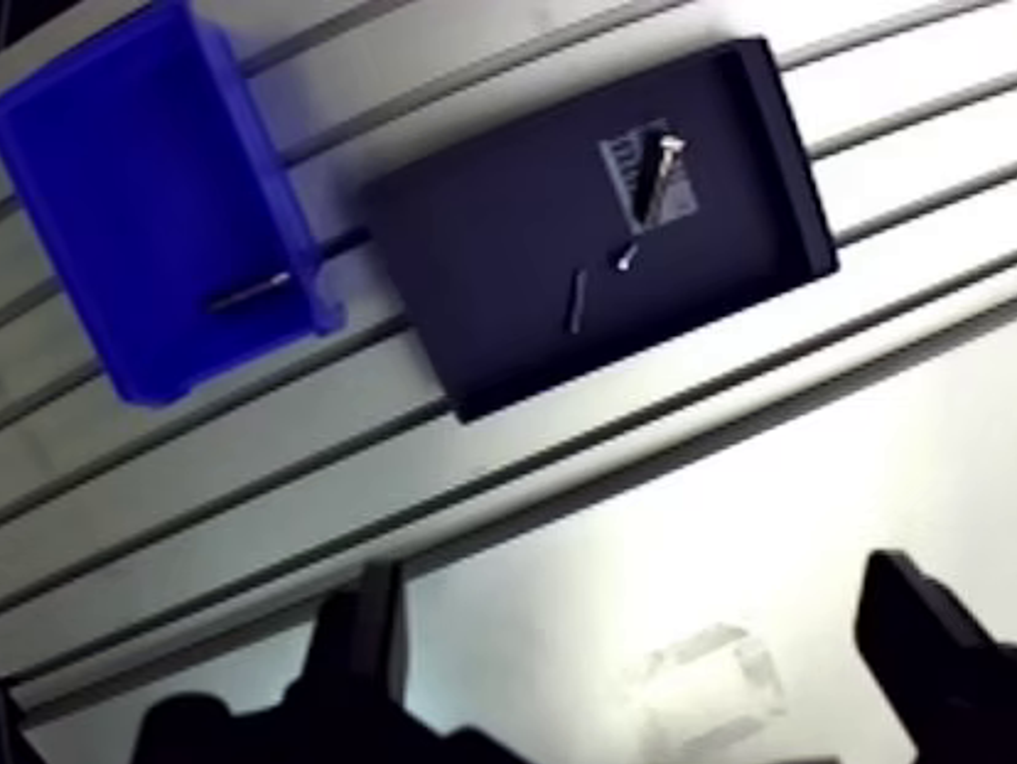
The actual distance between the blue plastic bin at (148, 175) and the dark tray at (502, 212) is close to 7 in.
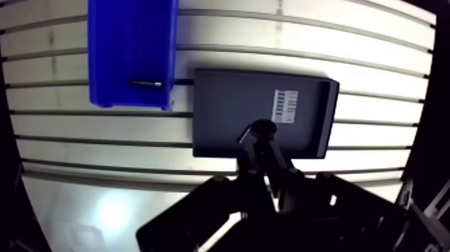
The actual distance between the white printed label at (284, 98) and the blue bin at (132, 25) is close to 10 in.
